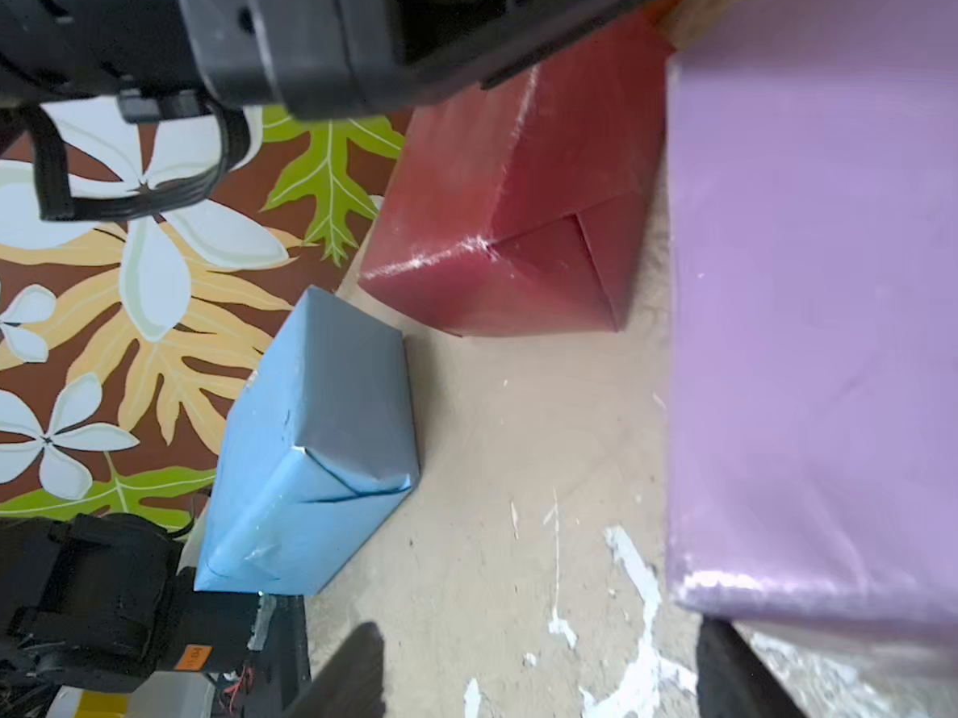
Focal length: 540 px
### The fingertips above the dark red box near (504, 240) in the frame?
No.

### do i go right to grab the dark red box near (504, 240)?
no

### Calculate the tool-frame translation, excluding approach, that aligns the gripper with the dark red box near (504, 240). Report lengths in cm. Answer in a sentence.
The sideways and vertical offset from the gripper's axis to the dark red box near (504, 240) is 1.4 cm left and 2.7 cm up.

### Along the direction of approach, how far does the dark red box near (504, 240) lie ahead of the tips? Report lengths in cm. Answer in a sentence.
The approach-axis offset between the TCP and the dark red box near (504, 240) is 14.0 cm.

